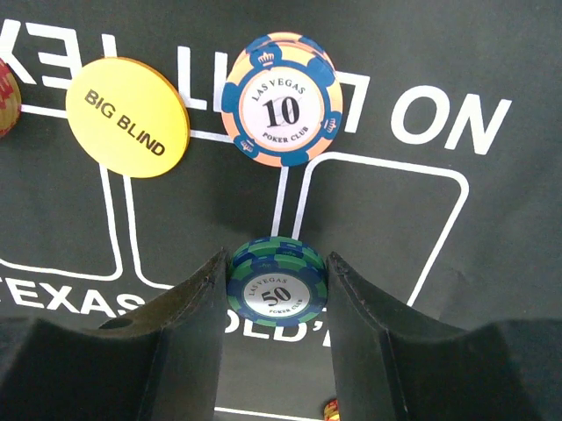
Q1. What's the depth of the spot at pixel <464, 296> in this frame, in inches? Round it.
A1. 7 inches

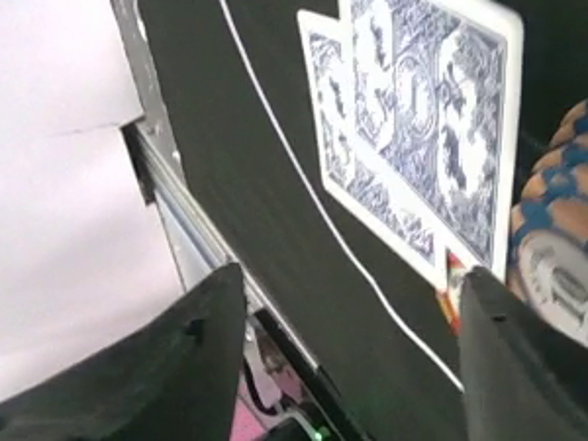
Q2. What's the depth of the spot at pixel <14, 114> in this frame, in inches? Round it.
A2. 23 inches

